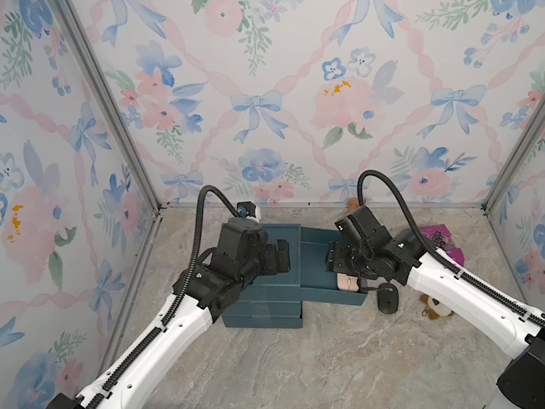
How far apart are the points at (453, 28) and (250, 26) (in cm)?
48.8
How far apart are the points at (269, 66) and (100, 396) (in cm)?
82.6
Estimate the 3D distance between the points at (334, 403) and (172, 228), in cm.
75.5
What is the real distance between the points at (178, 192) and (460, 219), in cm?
99.2
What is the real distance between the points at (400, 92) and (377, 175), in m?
0.484
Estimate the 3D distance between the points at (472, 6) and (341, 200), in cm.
65.2
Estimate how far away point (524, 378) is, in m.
0.456
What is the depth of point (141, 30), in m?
0.834
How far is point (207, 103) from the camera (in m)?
0.980
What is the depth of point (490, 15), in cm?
81.4
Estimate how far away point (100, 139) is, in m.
0.955
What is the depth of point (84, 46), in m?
0.832
